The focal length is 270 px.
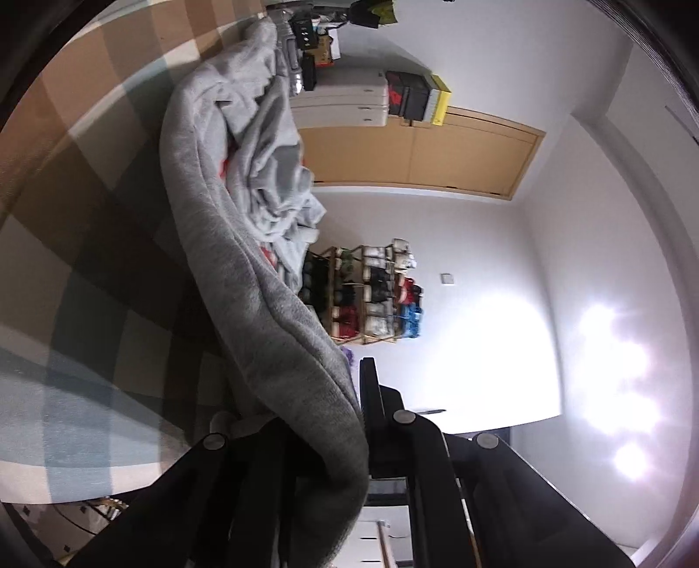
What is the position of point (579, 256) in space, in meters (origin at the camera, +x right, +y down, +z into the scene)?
(1.802, -0.340, 1.567)

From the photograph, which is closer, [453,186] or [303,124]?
[303,124]

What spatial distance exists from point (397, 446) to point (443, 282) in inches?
77.98

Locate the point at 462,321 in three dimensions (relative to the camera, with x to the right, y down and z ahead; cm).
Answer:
(78.5, 15.5, 181.8)

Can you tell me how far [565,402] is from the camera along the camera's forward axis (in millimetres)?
1586

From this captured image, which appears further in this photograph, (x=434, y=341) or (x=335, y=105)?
(x=434, y=341)

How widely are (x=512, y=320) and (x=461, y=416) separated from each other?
848 millimetres

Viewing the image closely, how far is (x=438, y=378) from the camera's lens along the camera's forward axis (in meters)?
1.659

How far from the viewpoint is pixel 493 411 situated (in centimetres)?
158.8

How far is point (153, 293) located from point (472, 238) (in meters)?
2.336

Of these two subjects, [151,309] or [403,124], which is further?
[403,124]

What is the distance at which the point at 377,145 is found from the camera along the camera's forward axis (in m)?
2.089

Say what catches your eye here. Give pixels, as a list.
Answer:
- grey sweatshirt [245,271]
- checked bedcover [88,271]

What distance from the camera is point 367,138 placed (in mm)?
2024

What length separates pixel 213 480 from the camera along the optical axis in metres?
0.055

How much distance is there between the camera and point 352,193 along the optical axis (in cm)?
242.6

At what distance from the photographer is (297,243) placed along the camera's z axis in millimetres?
565

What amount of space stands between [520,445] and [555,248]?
182.7cm
